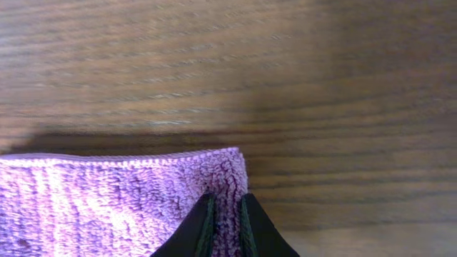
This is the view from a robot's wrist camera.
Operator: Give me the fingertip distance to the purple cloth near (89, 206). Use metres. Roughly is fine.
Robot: Estimated at 0.07 m.
